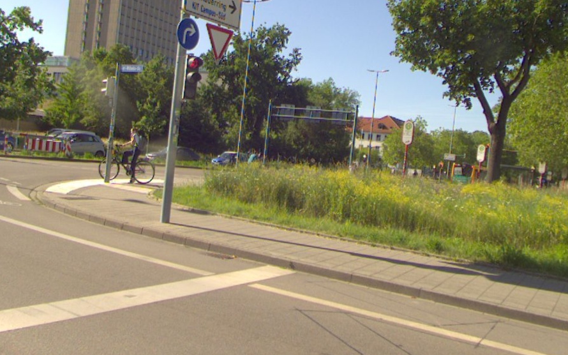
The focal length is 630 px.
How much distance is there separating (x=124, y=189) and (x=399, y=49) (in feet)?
46.4

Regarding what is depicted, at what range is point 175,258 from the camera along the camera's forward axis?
30.3ft

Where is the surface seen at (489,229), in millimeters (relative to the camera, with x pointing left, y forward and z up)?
(-4092, 12988, -991)

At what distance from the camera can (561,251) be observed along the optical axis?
11.8 meters

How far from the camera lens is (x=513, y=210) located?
1552cm

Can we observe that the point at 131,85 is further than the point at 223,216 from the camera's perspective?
Yes

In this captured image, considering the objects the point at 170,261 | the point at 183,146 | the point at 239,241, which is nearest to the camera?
the point at 170,261

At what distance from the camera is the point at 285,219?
13.5 meters

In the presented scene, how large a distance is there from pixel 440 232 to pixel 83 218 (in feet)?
24.0

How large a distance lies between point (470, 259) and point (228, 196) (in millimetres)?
6632

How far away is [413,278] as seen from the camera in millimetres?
9575

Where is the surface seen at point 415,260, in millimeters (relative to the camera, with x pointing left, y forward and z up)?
(-2267, 11209, -1381)

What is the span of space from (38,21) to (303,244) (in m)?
49.2

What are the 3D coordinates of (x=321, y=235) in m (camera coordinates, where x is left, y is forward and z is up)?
(-0.74, 12.69, -1.12)

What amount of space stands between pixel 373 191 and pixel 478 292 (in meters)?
5.27

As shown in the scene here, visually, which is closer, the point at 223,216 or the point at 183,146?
the point at 223,216

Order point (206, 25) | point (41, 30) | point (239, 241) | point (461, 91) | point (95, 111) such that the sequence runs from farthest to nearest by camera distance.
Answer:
1. point (95, 111)
2. point (41, 30)
3. point (461, 91)
4. point (206, 25)
5. point (239, 241)

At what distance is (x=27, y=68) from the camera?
50.6 meters

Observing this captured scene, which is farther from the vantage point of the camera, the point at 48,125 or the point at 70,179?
the point at 48,125

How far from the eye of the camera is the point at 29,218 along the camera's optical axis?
11.4 meters

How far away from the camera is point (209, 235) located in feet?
36.8

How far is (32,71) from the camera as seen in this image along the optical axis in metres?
52.2

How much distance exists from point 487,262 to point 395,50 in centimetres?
1708
